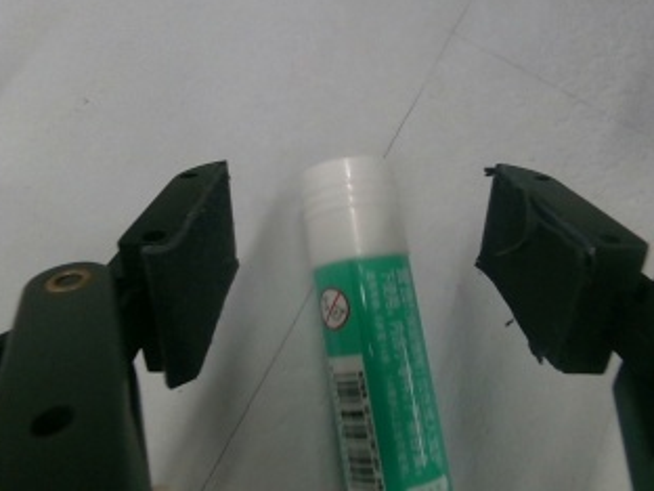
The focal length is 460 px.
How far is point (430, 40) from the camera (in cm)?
15.3
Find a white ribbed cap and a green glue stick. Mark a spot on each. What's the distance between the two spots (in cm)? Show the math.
White ribbed cap: pixel (353, 210), depth ≈ 11.0 cm
Green glue stick: pixel (376, 353), depth ≈ 10.4 cm
Offset across the image ≈ 3.3 cm
Depth offset = 11.0 − 10.4 = 0.6 cm
Distance = √(offset across the image² + depth offset²) = √(3.3² + 0.6²) = 3.4 cm
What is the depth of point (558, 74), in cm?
15.5
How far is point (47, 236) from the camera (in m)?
0.127
